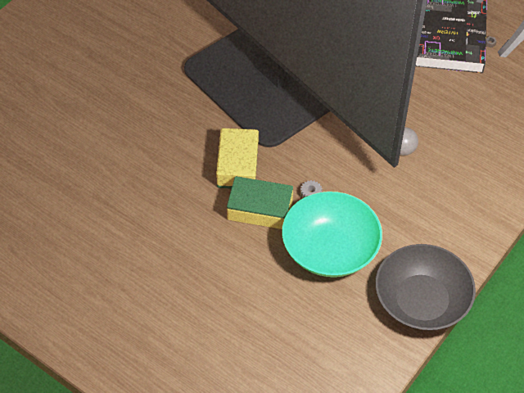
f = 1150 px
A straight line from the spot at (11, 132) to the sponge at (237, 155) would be 0.35 meters long.
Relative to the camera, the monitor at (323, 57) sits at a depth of 1.60 meters.
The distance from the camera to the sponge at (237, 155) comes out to 1.68 meters.
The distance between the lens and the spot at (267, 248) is 1.63 meters.
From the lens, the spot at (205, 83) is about 1.79 meters away.
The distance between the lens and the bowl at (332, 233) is 1.64 meters.
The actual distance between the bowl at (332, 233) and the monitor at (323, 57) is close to 0.25 meters.
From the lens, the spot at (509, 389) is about 2.47 meters away.
